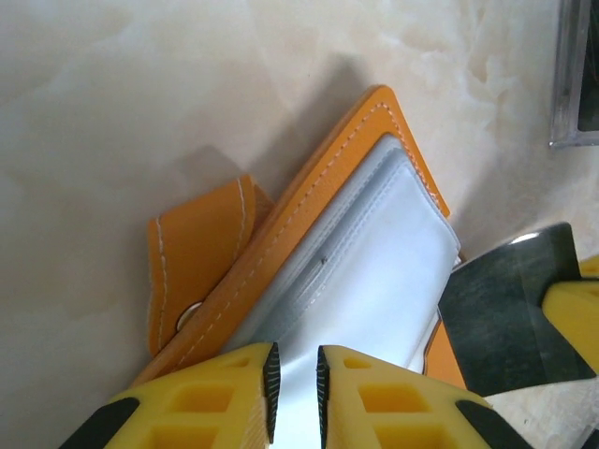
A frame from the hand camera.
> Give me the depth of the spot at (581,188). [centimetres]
Relative to the camera, the spot at (581,188) sits at a depth of 22.5 cm.
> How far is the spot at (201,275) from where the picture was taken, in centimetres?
Along the camera's viewing axis, the spot at (201,275) is 7.8 cm out.
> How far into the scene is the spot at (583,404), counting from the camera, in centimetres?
Seen from the camera, the spot at (583,404) lies at a depth of 35.9 cm.
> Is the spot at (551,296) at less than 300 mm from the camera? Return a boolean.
True
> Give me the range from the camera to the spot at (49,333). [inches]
The spot at (49,333) is at a depth of 2.7 in.
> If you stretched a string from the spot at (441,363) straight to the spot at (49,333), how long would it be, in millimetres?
Measured point to point, the spot at (441,363) and the spot at (49,333) are 144 mm apart.
